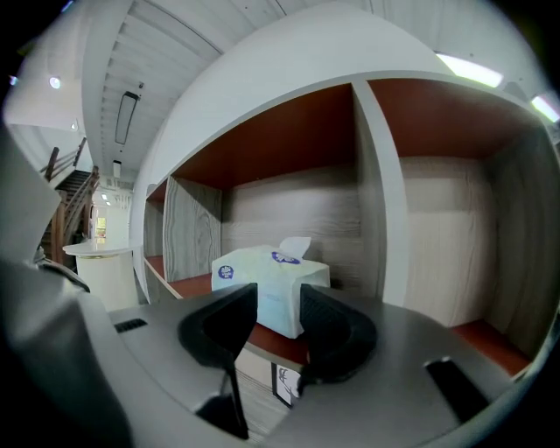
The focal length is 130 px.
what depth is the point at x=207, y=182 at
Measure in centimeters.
It's roughly 26 centimeters from the lens.
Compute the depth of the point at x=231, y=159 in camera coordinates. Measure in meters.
Roughly 0.18 meters from the viewpoint.
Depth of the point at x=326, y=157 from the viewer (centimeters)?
Looks like 17 centimeters.
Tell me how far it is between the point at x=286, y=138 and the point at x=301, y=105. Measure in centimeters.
It's about 5 centimeters.
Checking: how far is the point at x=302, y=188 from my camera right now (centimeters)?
Around 22 centimeters.
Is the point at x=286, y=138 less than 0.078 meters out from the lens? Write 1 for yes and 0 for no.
0
